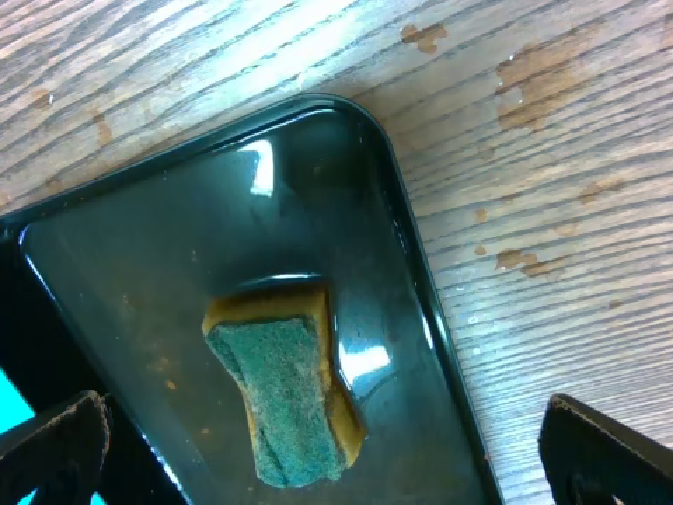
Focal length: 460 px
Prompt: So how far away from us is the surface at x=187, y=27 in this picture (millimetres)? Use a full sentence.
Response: From where the picture was taken, the surface at x=187, y=27 is about 175 mm away.

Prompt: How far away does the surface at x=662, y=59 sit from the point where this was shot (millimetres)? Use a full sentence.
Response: The surface at x=662, y=59 is at a depth of 170 mm.

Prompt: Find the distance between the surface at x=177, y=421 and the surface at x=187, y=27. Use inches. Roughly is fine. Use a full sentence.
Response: Going straight from the surface at x=177, y=421 to the surface at x=187, y=27 covers 8 in.

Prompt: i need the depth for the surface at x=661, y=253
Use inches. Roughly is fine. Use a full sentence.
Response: The surface at x=661, y=253 appears at a camera distance of 8 in.

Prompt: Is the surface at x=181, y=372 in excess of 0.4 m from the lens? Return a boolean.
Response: false

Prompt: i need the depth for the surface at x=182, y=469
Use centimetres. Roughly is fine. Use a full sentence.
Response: In camera coordinates, the surface at x=182, y=469 has a depth of 26 cm.

